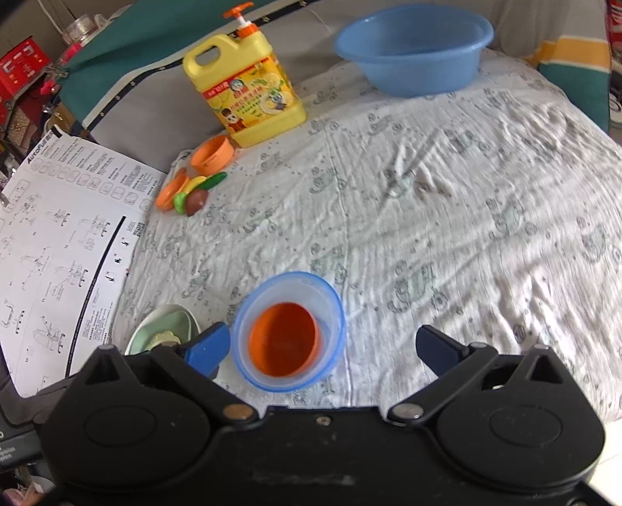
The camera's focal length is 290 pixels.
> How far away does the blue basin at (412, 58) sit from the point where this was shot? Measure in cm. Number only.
30.3
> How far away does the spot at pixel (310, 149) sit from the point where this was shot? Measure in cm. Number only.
42.4
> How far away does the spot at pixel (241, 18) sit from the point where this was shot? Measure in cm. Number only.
33.3
